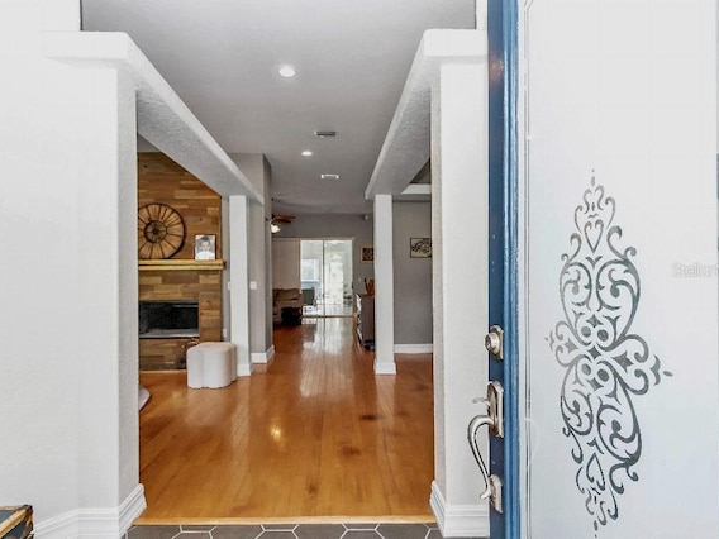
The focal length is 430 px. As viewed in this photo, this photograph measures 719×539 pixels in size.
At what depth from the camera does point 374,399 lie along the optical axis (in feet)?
14.0

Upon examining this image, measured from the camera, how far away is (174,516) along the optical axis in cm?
210

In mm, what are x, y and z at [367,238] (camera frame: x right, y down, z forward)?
(202, -816, 11261)

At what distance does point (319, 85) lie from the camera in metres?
3.50

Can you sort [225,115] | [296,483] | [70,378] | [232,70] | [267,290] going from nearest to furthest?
1. [70,378]
2. [296,483]
3. [232,70]
4. [225,115]
5. [267,290]

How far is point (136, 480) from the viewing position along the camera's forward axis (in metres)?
2.10

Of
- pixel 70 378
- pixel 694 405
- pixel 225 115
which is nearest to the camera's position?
pixel 694 405

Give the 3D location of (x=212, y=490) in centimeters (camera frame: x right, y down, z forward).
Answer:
(-83, 125, 238)

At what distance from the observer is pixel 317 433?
10.8ft

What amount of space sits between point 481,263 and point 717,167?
158 centimetres

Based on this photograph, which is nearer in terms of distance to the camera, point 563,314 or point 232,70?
point 563,314

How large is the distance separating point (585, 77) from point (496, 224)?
30 cm

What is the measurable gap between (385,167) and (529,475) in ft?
11.3

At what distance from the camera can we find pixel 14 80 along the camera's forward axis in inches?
69.1

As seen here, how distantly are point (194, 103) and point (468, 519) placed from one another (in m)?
3.77

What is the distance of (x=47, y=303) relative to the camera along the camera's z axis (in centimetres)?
185

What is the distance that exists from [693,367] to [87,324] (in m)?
2.18

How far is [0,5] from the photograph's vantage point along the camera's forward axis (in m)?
1.72

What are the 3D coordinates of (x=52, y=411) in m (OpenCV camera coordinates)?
(-1.38, 0.64, 1.86)

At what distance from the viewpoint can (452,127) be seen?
2.07 meters

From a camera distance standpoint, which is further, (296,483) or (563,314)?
(296,483)

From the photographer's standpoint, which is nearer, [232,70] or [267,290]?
[232,70]

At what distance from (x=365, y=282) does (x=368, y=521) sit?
28.8ft
